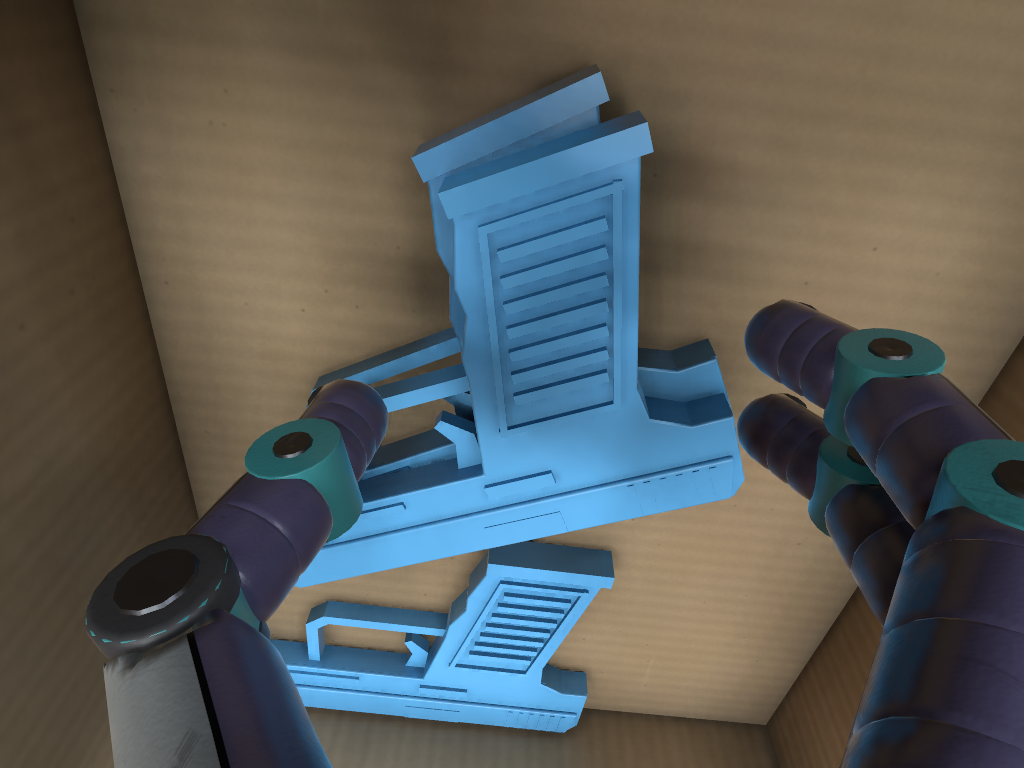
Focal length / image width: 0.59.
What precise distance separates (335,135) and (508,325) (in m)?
0.069

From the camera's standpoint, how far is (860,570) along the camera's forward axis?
0.088 m

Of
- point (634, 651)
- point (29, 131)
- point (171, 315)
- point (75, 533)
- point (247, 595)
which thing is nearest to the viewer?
point (247, 595)

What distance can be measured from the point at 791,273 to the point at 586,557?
130 millimetres

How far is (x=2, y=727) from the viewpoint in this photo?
154 millimetres

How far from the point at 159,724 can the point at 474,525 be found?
145 millimetres

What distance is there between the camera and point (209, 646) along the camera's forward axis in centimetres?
6.9

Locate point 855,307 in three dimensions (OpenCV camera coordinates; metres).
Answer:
(0.104, -0.023, 0.188)

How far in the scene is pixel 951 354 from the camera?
196 millimetres

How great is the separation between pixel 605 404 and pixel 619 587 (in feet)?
0.397

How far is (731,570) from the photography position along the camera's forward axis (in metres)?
0.256

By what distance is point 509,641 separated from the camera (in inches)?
10.36

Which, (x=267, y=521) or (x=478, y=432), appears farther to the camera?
(x=478, y=432)

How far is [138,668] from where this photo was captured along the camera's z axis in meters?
0.068

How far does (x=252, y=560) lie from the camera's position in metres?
0.084

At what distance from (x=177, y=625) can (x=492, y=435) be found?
4.67 inches

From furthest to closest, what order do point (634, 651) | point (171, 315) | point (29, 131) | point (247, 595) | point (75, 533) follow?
point (634, 651) > point (171, 315) > point (75, 533) > point (29, 131) > point (247, 595)

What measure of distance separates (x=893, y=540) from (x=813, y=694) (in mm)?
246

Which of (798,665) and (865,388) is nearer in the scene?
(865,388)

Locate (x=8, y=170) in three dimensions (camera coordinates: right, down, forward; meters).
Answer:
(-0.111, -0.047, 0.137)

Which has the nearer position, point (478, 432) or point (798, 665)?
point (478, 432)

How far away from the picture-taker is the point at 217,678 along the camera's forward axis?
0.065 meters

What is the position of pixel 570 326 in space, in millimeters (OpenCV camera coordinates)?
(15, -15, 164)
